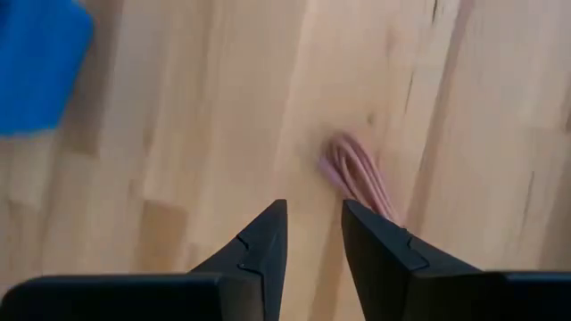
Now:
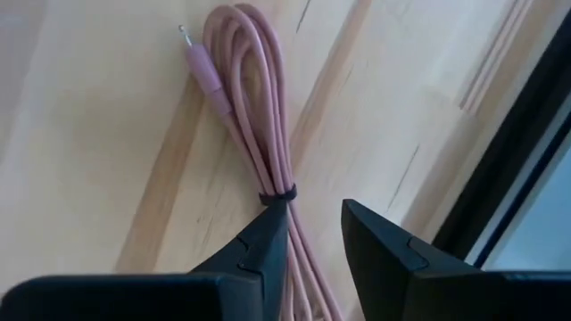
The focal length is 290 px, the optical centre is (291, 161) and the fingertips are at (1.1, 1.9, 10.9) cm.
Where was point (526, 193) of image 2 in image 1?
out of view
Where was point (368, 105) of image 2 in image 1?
[472, 152]
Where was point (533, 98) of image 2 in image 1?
out of view
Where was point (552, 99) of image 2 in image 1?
out of view
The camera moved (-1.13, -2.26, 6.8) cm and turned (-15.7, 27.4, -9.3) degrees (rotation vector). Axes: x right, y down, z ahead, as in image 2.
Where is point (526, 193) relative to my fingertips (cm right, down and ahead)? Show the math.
Match in image 1: out of view, so can't triangulate
Depth by eye ≈ 14.3 cm
Right of the camera ≈ 11.8 cm
Down from the camera ≈ 1.6 cm
From the fingertips = (right, down, depth) - fingertips = (11.8, 1.6, 14.3) - (1.1, 1.9, 10.9) = (10.7, -0.3, 3.4) cm
Between the fingers? no
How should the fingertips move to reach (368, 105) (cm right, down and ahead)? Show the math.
Match in image 1: (472, 152)
Lens distortion: small
With the camera's turn undone = (472, 152) rotated by (15.7, -27.4, 9.3) degrees = (322, 92)
Parallax in x = 322 - 368 = -46 px
Pixels from centre = 322 - 291 = 31 px
Depth = (focal length × move right - pixels from centre × move ahead) / parallax = (290 × (-1.13) - 31 × 6.8) / (-46) = (-327.7 - 210.8) / (-46) = -538.5 / (-46) = 11.7 cm
Right of the camera = (x - centre x) × depth / focal length = (368 - 291) × 11.7 / 290 = 3.1 cm
Down from the camera = (y - centre y) × depth / focal length = (105 - 161) × 11.7 / 290 = -2.3 cm
From the fingertips = (right, down, depth) - fingertips = (3.1, -2.3, 11.7) - (1.1, 1.9, 10.9) = (2.0, -4.2, 0.8) cm
Between the fingers? no
